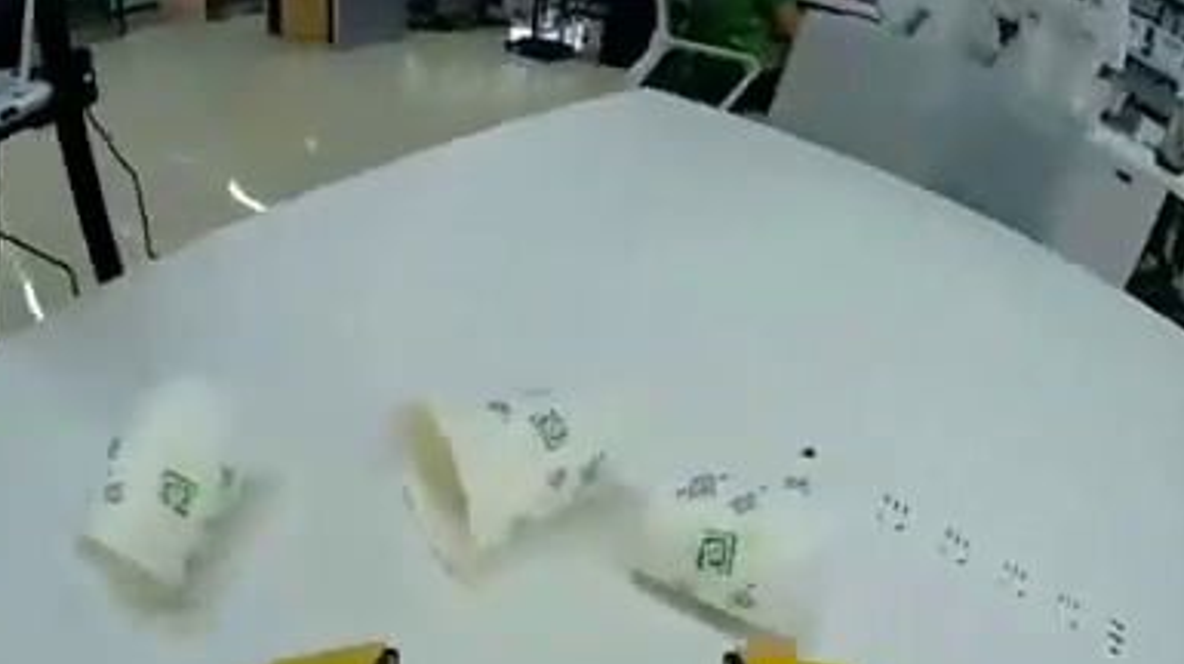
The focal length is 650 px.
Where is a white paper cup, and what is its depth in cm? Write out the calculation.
Position in the image: (499, 465)
Edge pixels: (501, 399), (514, 537)
Span in the image = √((514 − 501)² + (537 − 399)²) = 139 px
Physical span ≈ 5.6 cm
Distance from the camera = focal length × physical span / span in the image = 650 × 5.6 / 139 = 26.2 cm
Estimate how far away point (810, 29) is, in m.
0.798
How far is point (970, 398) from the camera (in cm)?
39.7
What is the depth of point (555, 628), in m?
0.253
